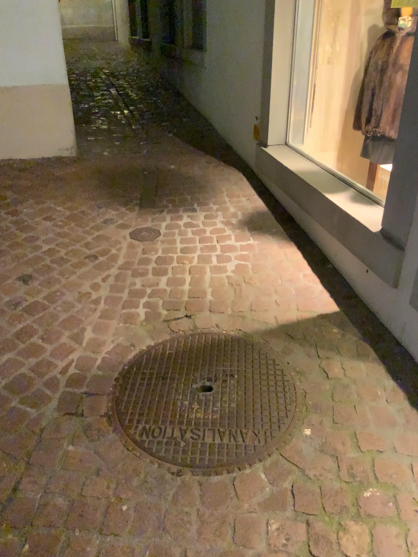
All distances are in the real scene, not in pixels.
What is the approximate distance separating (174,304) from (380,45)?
2201 mm

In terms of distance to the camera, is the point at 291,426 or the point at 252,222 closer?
the point at 291,426

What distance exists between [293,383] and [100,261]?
130 centimetres

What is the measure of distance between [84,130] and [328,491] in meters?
4.15

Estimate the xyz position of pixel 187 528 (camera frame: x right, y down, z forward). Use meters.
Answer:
(-0.06, 0.73, 1.32)

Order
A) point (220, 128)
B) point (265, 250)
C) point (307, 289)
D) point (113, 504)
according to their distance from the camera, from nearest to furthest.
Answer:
point (113, 504), point (307, 289), point (265, 250), point (220, 128)

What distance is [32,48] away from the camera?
350 centimetres

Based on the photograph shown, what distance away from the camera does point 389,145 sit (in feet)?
9.73

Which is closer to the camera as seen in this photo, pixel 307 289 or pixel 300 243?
pixel 307 289

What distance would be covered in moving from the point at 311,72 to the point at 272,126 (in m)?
0.46

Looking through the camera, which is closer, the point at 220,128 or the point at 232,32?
the point at 232,32

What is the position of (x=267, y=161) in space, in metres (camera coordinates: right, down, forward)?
(0.42, -0.78, 3.23)

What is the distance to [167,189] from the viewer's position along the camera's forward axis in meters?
3.45

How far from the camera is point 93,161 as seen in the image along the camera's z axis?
12.7 feet

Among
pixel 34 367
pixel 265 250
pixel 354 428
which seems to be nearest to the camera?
pixel 354 428

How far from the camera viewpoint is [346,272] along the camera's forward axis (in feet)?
7.75

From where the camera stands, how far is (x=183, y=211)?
3133 millimetres

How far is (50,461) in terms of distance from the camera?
4.95 ft

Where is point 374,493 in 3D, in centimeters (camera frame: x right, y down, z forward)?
(50, 67, 140)

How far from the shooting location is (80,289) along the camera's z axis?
2332mm

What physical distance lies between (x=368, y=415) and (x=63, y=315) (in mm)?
1375

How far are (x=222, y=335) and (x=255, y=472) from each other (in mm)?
698

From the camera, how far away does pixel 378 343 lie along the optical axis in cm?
196
